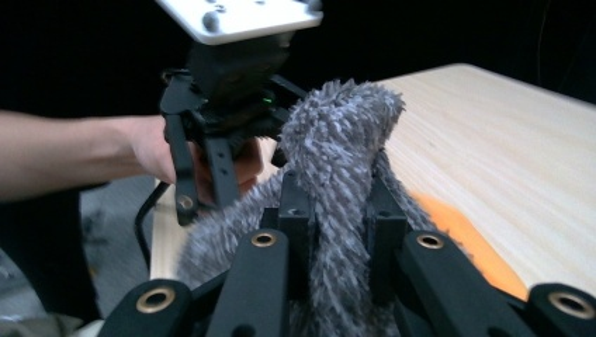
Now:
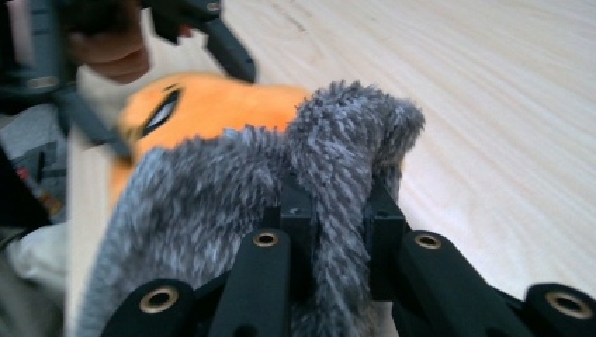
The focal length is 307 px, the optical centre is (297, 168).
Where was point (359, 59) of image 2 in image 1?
[423, 185]
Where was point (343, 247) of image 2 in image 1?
moved
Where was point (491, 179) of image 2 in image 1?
out of view
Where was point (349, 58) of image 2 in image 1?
[413, 183]
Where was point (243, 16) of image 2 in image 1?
hidden
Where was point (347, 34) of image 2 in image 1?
[409, 158]
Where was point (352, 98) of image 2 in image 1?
moved
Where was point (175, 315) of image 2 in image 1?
on the gripper
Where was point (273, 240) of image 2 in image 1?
on the gripper
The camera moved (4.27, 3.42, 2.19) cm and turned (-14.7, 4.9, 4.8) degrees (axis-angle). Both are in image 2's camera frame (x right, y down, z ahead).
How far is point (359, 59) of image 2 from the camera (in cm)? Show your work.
Match in image 1: (423, 185)
Lens distortion: small
Corrected for the turn = (423, 185) rotated by (14.7, -4.9, -4.8) degrees = (393, 97)
Disparity in y = 97 - 59 = 38 px
Pixels from centre = 97 - 168 = -71 px
Depth = (focal length · move down - pixels from centre · move ahead) / disparity = (307 · 3.42 - (-71) · 2.19) / 38 = (1049.94 - (-155.49)) / 38 = 1205.43 / 38 = 31.7 cm
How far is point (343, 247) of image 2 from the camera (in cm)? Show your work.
Match in image 1: it moved, so can't triangulate
Depth ≈ 7.5 cm
